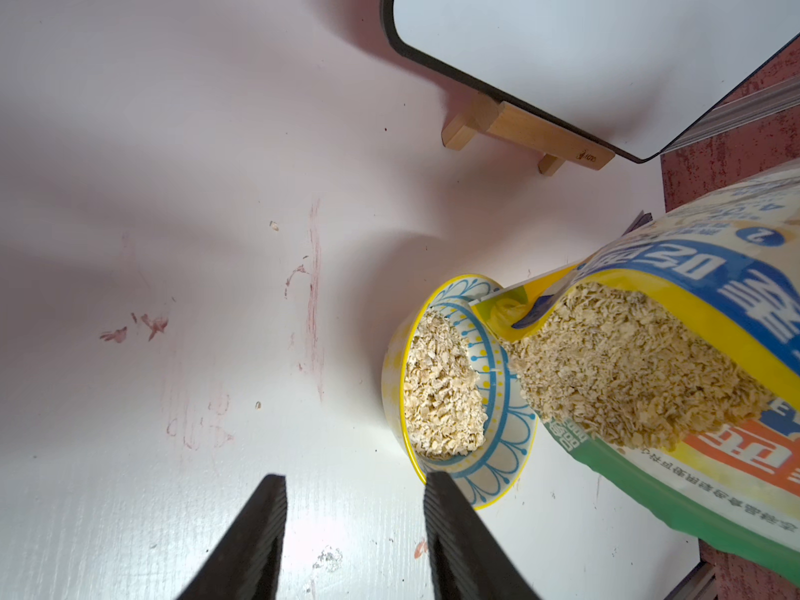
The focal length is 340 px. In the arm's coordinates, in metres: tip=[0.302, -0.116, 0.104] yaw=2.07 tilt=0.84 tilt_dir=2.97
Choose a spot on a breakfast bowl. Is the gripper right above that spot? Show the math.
Breakfast bowl: pixel (484, 471)
Going straight down, the gripper lands at: (252, 428)
Error right in the image ≈ 0.120 m
Error up in the image ≈ -0.029 m
Image right, in the arm's axes = (cos(yaw), sin(yaw)) = (cos(2.07), sin(2.07)) = (-0.479, 0.878)
Image up, in the arm's axes = (-sin(yaw), cos(yaw)) = (-0.878, -0.479)
Move = error right · image right + error up · image up = 0.120 · (-0.479, 0.878) + (-0.029) · (-0.878, -0.479) = (-0.032, 0.119) m
Goal = tip + move = (0.302, -0.116) + (-0.032, 0.119) = (0.270, 0.003) m
Length of the move = √((-0.032)² + 0.119²) = 0.123 m
Lined up (within 0.02 m)? 0.123 ≥ 0.02, so no
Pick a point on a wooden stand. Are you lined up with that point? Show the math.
Wooden stand: pixel (494, 117)
Going straight down, the gripper lands at: (252, 428)
Error right in the image ≈ 0.140 m
Error up in the image ≈ 0.183 m
Image right, in the arm's axes = (cos(yaw), sin(yaw)) = (cos(2.07), sin(2.07)) = (-0.479, 0.878)
Image up, in the arm's axes = (-sin(yaw), cos(yaw)) = (-0.878, -0.479)
Move = error right · image right + error up · image up = 0.140 · (-0.479, 0.878) + 0.183 · (-0.878, -0.479) = (-0.228, 0.035) m
Goal = tip + move = (0.302, -0.116) + (-0.228, 0.035) = (0.074, -0.081) m
Length of the move = √((-0.228)² + 0.035²) = 0.231 m
Lined up (within 0.02 m)? 0.231 ≥ 0.02, so no
